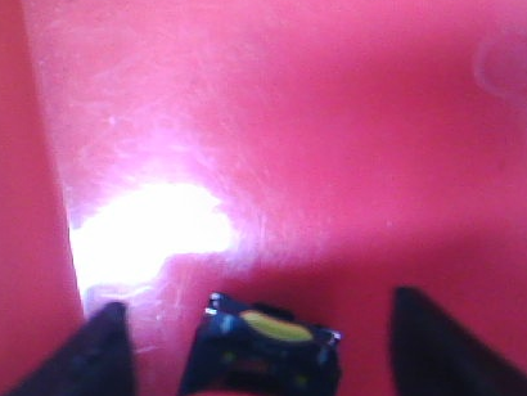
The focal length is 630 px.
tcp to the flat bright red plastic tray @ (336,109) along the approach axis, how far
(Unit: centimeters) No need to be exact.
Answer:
around 5 centimeters
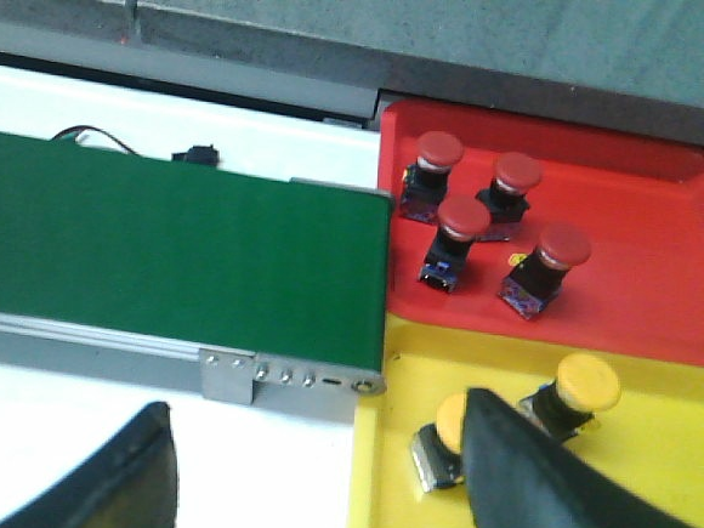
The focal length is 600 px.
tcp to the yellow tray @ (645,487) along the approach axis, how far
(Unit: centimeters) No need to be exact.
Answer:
around 23 centimeters
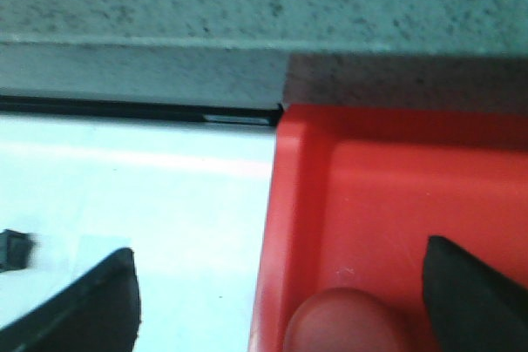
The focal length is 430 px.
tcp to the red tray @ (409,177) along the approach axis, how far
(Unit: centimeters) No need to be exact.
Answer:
around 10 centimeters
